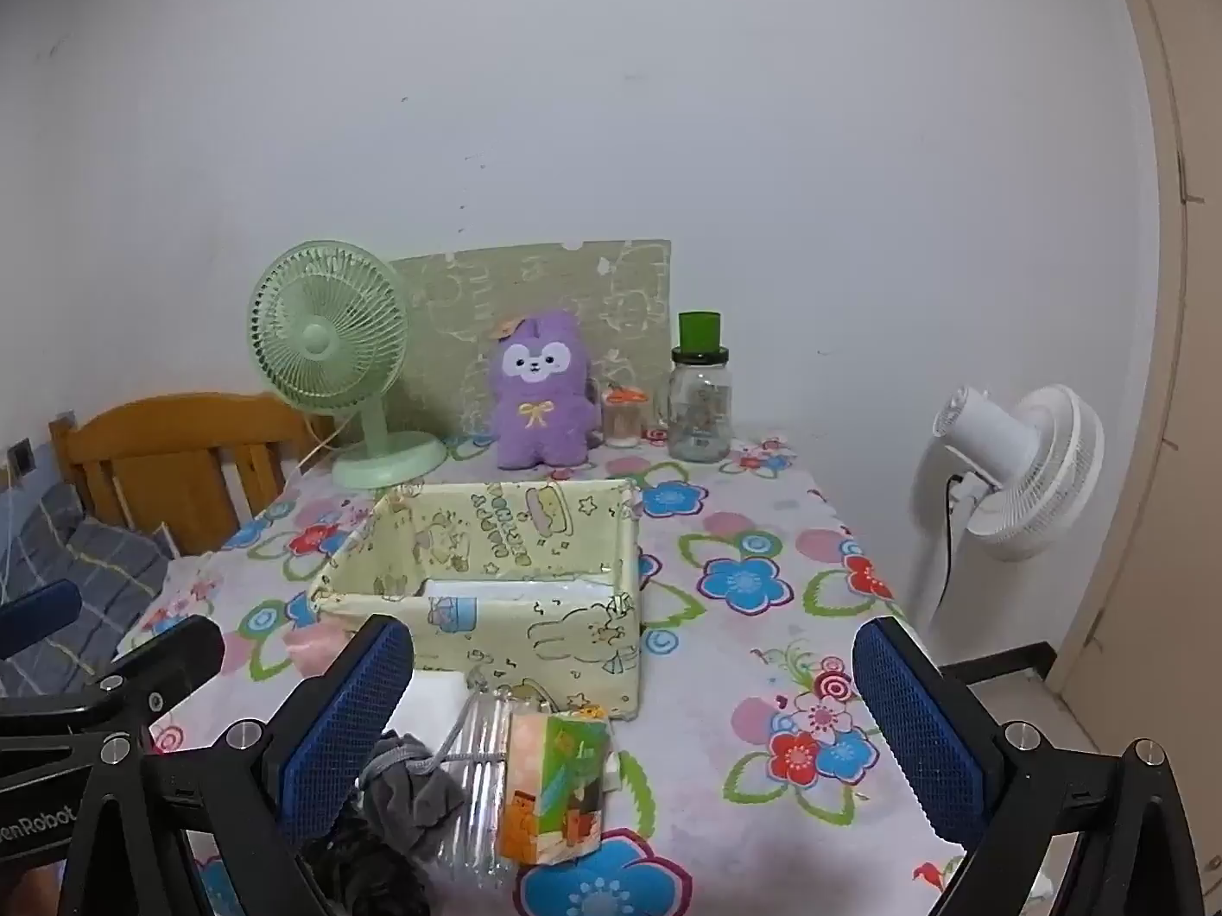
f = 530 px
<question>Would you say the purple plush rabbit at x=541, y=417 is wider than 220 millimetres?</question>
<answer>No.</answer>
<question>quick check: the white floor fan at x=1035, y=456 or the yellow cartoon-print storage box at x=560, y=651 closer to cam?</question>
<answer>yellow cartoon-print storage box</answer>
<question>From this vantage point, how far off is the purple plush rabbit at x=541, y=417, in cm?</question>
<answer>65.9</answer>
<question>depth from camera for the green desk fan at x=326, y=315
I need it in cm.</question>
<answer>51.1</answer>
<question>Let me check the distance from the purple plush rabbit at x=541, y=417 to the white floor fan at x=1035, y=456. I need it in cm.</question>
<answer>70.0</answer>
